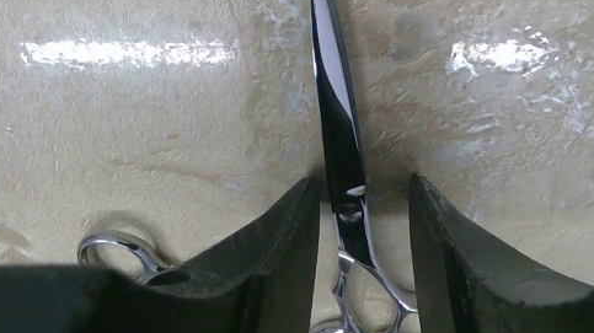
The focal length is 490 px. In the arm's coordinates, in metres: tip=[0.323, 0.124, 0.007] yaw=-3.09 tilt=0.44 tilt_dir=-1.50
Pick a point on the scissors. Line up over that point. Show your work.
Scissors: pixel (346, 176)
Where the gripper would land: (363, 187)
Gap right in the image ~ -0.005 m
Gap up in the image ~ 0.006 m
Image right, in the arm's axes = (cos(yaw), sin(yaw)) = (cos(-3.09), sin(-3.09)) = (-0.999, -0.052)
Image up, in the arm's axes = (-sin(yaw), cos(yaw)) = (0.052, -0.999)
Move = gap right * image right + gap up * image up = -0.005 * (-0.999, -0.052) + 0.006 * (0.052, -0.999) = (0.005, -0.006) m
Target = tip + move = (0.323, 0.124) + (0.005, -0.006) = (0.328, 0.118) m
Distance to move = sqrt(0.005**2 + (-0.006)**2) = 0.008 m
Lined up to begin with (within 0.02 m)? 0.008 < 0.02, so yes
